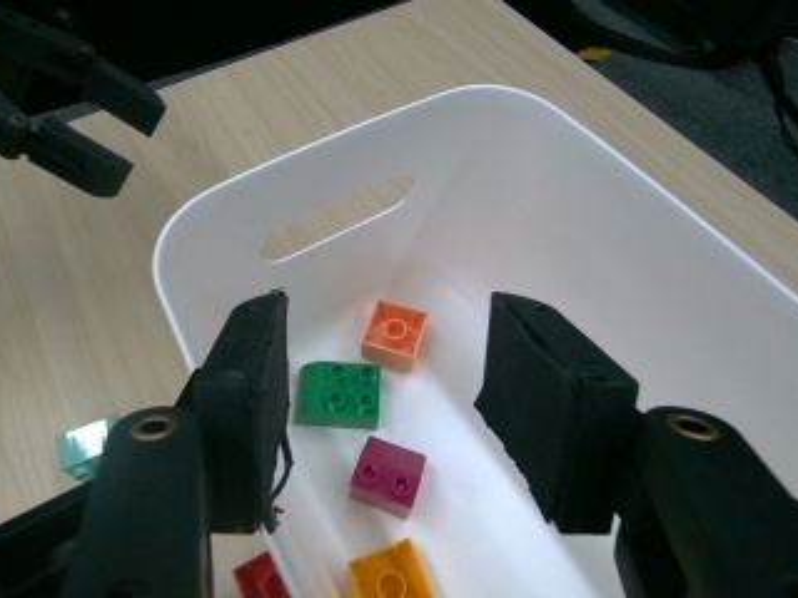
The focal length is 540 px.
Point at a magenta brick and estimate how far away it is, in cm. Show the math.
Pixel: (387, 472)
Opposite edges: (377, 506), (397, 447)
Apparent size = √((397 - 377)² + (506 - 447)²) = 62 px
Physical size ≈ 3.0 cm
Depth = focal length · physical size / apparent size = 540 · 3.0 / 62 = 26.1 cm
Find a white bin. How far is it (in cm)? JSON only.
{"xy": [529, 218], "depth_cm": 26.7}
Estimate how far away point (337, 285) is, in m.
0.302
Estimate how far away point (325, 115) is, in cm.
44.8
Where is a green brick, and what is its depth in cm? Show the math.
Pixel: (340, 384)
Opposite edges: (336, 424), (339, 362)
Apparent size = √((339 - 336)² + (424 - 362)²) = 62 px
Physical size ≈ 3.3 cm
Depth = focal length · physical size / apparent size = 540 · 3.3 / 62 = 28.7 cm
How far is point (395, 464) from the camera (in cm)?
26.5
